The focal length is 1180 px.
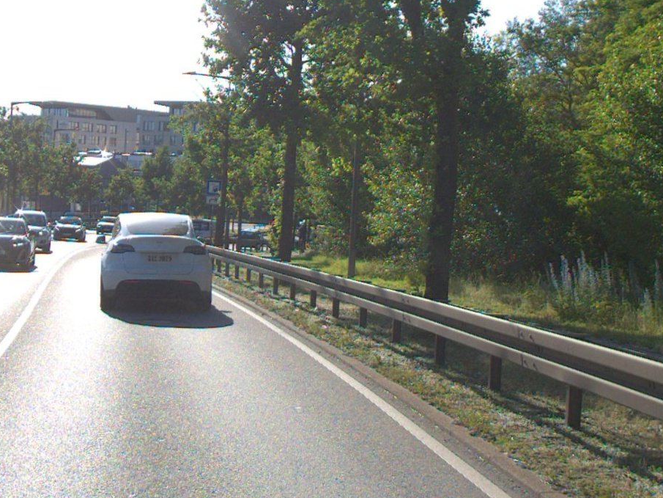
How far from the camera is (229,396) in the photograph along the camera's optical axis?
10357mm

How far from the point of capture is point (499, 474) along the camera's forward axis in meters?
7.36

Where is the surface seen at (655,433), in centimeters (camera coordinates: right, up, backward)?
(232, -126, -884)

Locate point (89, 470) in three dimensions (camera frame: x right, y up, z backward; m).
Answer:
(-1.48, -1.30, -7.21)

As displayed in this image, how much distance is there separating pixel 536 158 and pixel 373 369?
1998 cm

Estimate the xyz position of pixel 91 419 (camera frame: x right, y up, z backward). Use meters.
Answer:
(-1.86, -1.25, -9.06)

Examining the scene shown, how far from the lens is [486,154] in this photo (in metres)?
31.4

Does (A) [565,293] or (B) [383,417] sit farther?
(A) [565,293]

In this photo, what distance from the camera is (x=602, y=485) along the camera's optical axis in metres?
6.80

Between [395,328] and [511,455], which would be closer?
[511,455]

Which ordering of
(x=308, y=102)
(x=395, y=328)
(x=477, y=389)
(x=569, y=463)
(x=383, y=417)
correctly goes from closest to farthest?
(x=569, y=463), (x=383, y=417), (x=477, y=389), (x=395, y=328), (x=308, y=102)

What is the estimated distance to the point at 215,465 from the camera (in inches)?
290

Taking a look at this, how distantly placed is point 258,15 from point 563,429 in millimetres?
18456

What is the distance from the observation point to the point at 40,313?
18.6 meters

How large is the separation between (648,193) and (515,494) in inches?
813

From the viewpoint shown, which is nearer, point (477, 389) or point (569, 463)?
point (569, 463)

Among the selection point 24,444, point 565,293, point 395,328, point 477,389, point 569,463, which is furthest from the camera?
point 565,293

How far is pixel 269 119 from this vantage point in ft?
90.2

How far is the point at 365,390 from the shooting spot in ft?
35.6

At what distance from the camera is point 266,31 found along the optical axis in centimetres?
2621

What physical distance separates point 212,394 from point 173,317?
821cm

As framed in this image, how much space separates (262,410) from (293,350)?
426 centimetres

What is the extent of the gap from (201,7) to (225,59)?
51.3 inches
